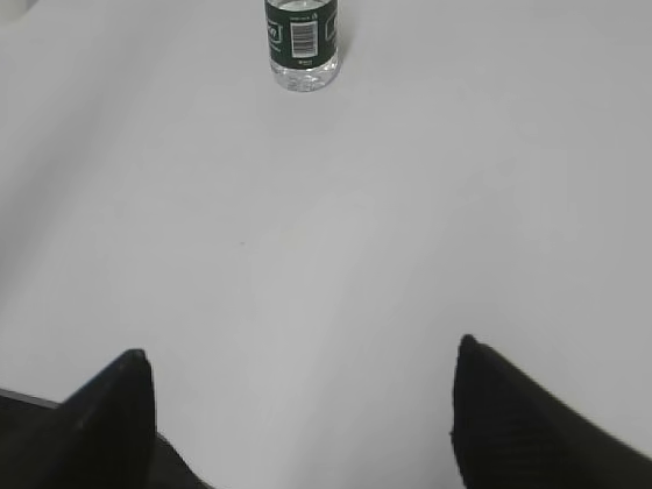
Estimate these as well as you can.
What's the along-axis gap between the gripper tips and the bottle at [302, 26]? In the pointing direction, the distance still to close between the jaws and the bottle at [302, 26] is 14.2 in.
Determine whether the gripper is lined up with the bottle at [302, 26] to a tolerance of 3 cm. No.
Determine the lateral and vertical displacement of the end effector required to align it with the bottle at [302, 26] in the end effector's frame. To line the gripper up with the bottle at [302, 26] in its own frame, it should move 0.2 in right and 2.1 in up.
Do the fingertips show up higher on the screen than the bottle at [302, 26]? No.
